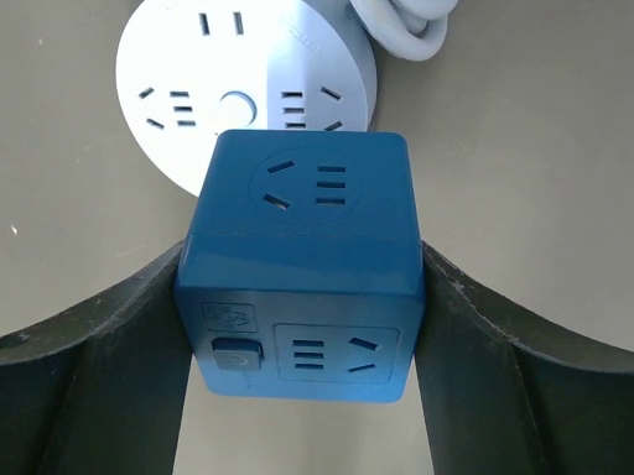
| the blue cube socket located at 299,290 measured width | 55 millimeters |
